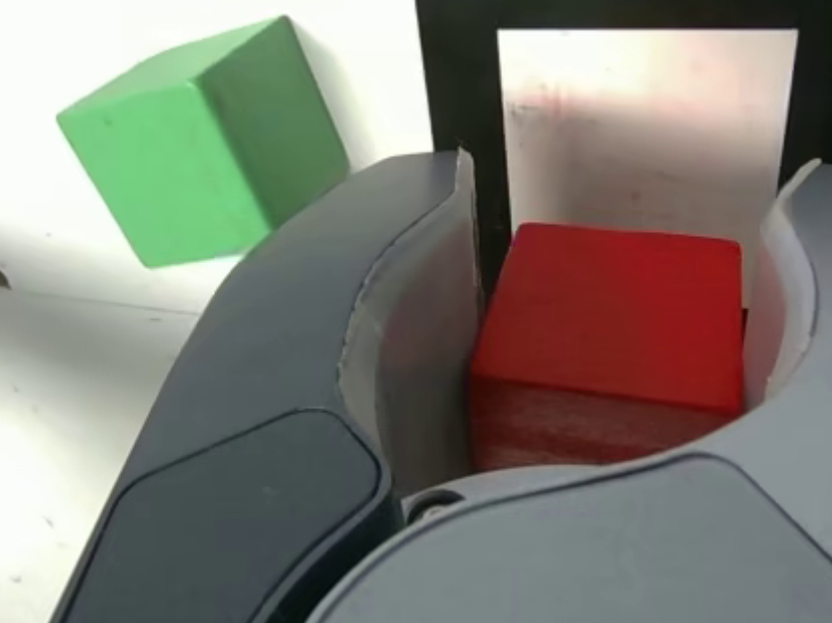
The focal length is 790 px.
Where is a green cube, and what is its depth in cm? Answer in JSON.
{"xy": [205, 145], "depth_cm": 15.9}
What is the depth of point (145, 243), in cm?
17.8
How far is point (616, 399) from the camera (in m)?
0.111
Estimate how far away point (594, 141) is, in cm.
17.9
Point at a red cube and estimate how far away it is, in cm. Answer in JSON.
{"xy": [606, 359], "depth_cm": 11.6}
